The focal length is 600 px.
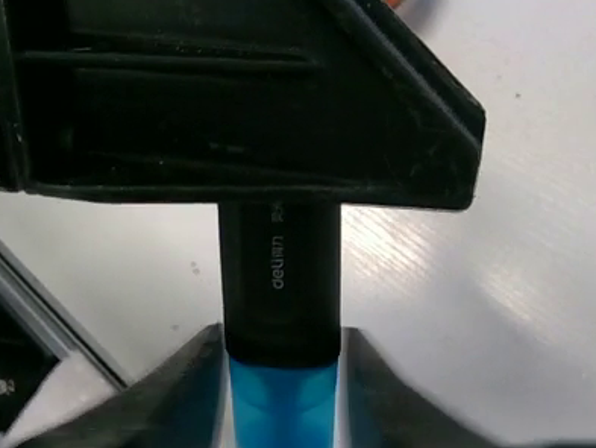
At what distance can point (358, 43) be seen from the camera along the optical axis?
0.334 feet

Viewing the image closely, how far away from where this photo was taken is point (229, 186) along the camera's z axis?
109 millimetres

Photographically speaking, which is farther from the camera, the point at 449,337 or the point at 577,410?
the point at 449,337

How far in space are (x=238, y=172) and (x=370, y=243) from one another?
24.8 cm

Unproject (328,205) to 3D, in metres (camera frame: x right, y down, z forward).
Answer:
(0.006, -0.004, 0.122)

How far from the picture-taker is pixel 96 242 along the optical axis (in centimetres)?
42.7

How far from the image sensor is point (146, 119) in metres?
0.108

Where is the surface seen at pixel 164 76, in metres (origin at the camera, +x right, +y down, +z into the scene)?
(-0.023, -0.026, 0.106)

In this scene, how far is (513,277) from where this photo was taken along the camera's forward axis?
1.035 feet

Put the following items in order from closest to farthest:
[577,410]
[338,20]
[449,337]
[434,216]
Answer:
[338,20], [577,410], [449,337], [434,216]

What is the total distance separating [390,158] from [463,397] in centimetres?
23.6

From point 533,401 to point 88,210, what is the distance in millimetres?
324

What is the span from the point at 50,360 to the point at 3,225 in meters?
0.125

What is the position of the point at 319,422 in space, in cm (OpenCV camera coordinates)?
(0.5, 4.6, 13.5)

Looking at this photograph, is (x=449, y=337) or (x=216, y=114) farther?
(x=449, y=337)

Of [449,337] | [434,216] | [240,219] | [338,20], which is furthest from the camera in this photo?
[434,216]

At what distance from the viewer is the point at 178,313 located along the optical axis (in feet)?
1.267

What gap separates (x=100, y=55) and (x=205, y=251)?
29.3 cm

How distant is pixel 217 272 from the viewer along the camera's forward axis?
1.259ft

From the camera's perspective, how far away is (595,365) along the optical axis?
28.9cm

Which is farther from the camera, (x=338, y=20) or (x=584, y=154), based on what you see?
(x=584, y=154)

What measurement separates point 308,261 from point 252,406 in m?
0.037

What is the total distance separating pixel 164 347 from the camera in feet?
1.256
